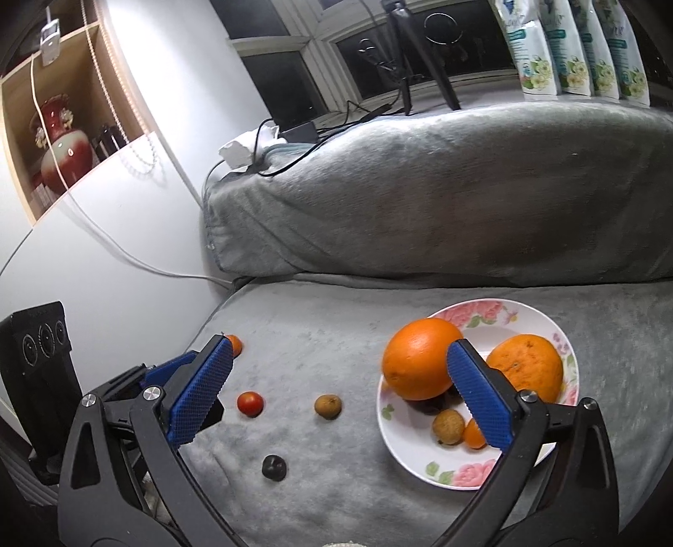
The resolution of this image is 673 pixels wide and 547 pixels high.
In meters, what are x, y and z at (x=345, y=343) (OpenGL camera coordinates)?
(0.010, -0.095, -0.307)

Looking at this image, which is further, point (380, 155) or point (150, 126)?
point (150, 126)

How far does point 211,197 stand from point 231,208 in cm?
6.8

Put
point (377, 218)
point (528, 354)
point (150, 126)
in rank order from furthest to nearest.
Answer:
point (150, 126) > point (377, 218) > point (528, 354)

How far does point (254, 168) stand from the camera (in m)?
0.403

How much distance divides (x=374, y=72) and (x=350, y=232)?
35.74 inches

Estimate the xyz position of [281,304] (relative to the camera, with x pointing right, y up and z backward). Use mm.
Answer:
(-95, -65, -422)

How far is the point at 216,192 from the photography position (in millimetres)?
445

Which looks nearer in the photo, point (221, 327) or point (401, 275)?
point (401, 275)

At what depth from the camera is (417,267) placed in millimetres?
305

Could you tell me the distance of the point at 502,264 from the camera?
0.799ft

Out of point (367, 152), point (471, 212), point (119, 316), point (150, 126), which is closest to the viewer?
point (471, 212)

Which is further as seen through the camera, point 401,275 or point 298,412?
point 401,275

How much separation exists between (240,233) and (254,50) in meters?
0.624

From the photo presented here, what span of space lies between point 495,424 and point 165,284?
1.723 feet

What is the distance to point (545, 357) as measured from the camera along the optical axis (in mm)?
130

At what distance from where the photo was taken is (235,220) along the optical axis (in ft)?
1.465

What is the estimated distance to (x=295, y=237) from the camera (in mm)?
369

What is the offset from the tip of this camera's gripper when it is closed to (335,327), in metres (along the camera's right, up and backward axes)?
(-0.004, -0.046, -0.205)

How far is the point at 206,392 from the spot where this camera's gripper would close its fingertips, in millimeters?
72

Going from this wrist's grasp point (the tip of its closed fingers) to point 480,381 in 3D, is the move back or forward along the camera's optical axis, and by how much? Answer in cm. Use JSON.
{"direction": "back", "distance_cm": 5.3}

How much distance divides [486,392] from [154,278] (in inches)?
20.33

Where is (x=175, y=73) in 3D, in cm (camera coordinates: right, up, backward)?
(-36.2, 42.7, -36.9)

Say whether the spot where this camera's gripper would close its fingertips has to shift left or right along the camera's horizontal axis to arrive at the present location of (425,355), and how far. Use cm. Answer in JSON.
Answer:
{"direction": "right", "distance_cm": 6.1}

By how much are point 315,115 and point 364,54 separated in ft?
2.455

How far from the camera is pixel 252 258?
466mm

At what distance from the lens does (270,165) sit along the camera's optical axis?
13.29 inches
